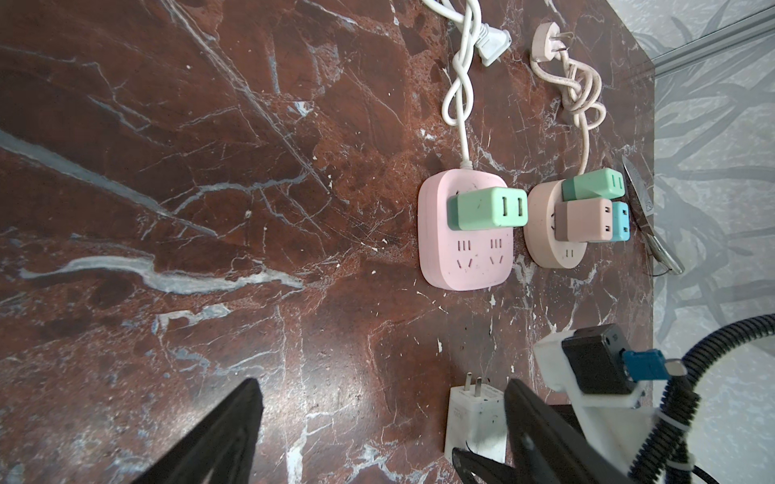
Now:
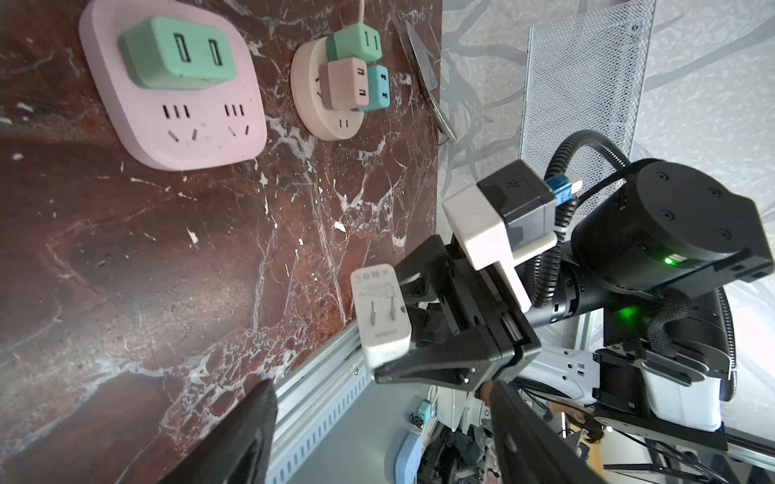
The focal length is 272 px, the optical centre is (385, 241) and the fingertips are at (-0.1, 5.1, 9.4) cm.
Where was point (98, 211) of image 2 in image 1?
[396, 314]
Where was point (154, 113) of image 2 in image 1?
[452, 246]
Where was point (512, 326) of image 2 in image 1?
out of view
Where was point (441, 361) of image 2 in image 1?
out of view
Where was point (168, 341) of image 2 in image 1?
[405, 445]
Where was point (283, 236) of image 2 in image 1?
[499, 360]
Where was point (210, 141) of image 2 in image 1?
[478, 268]
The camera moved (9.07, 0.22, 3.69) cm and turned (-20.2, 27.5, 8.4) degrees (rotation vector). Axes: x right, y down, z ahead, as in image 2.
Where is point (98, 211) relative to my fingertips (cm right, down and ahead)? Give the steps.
Same point in image 1: (396, 314)
Lens distortion: small
With the camera's turn undone = (396, 314) rotated by (20.2, -27.5, -8.4) degrees = (262, 225)
Disparity in x = 262 − 98 = 164 px
Pixels from centre = 262 − 385 = -123 px
Depth = (focal length × move right − pixels from centre × move ahead) ÷ disparity = (272 × 9.07 − (-123) × 3.69) ÷ 164 = (2467.04 − (-453.87)) ÷ 164 = 2920.91 ÷ 164 = 17.8 cm
Right of the camera = (x − centre x) × depth ÷ focal length = (98 − 385) × 17.8 ÷ 272 = -18.8 cm
Down from the camera = (y − centre y) × depth ÷ focal length = (211 − 241) × 17.8 ÷ 272 = -2.0 cm
From the fingertips = (right, down, depth) − fingertips = (-18.8, -2.0, 17.8) − (-0.1, 5.1, 9.4) = (-18.7, -7.1, 8.4) cm
Between the fingers? no
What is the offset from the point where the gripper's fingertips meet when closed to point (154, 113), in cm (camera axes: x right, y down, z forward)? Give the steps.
Same point in image 1: (452, 246)
Lens distortion: small
With the camera's turn undone = (452, 246) rotated by (20.2, -27.5, -8.4) degrees = (310, 144)
Disparity in x = 310 − 154 = 156 px
Pixels from centre = 310 − 385 = -75 px
Depth = (focal length × move right − pixels from centre × move ahead) ÷ disparity = (272 × 9.07 − (-75) × 3.69) ÷ 156 = (2467.04 − (-276.75)) ÷ 156 = 2743.79 ÷ 156 = 17.6 cm
Right of the camera ≈ -15.0 cm
Down from the camera ≈ -7.8 cm
From the fingertips = (right, down, depth) − fingertips = (-15.0, -7.8, 17.6) − (-0.1, 5.1, 9.4) = (-14.9, -12.9, 8.2) cm
Between the fingers? no
